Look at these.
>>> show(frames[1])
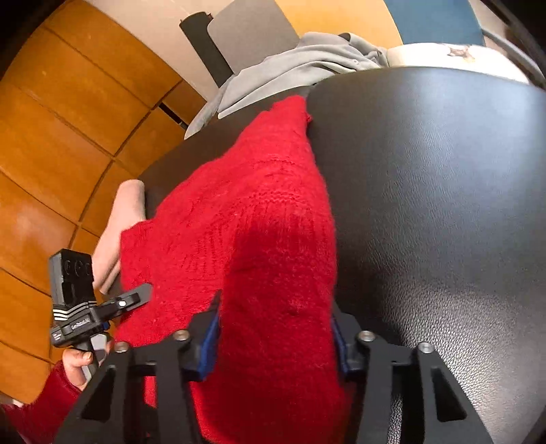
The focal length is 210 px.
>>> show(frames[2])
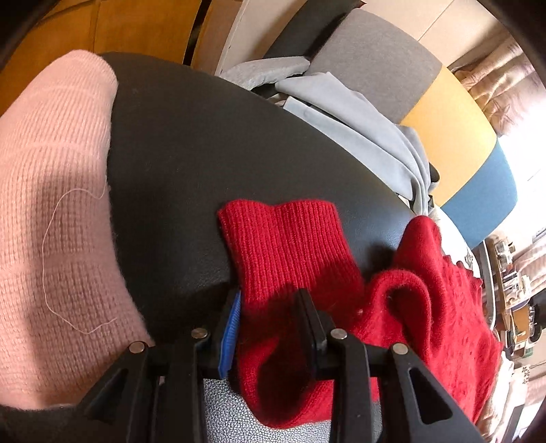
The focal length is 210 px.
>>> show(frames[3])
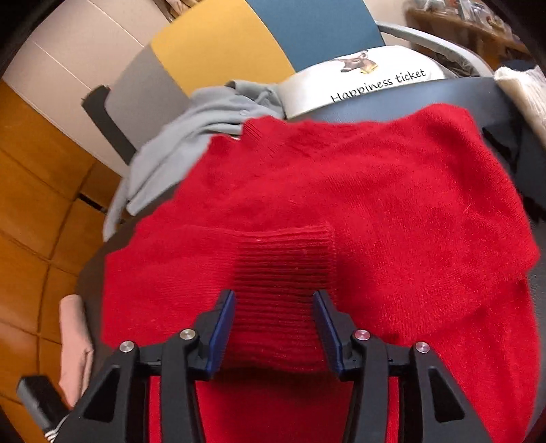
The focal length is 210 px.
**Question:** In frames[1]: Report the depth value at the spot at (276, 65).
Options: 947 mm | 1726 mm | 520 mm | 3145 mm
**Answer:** 520 mm

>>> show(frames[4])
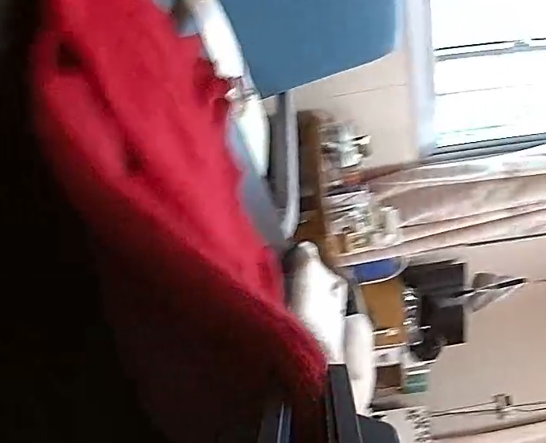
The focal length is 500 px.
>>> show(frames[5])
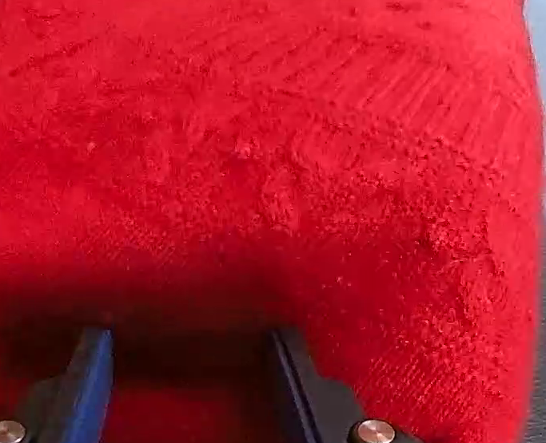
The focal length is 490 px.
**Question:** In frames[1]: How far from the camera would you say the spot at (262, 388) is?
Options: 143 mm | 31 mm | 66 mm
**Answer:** 66 mm

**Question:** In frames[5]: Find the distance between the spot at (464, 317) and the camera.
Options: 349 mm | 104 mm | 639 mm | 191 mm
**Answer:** 104 mm

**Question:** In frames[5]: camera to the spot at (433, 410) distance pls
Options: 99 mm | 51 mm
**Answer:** 99 mm

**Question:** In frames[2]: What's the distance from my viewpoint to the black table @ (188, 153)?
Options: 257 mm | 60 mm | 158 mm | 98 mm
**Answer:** 158 mm

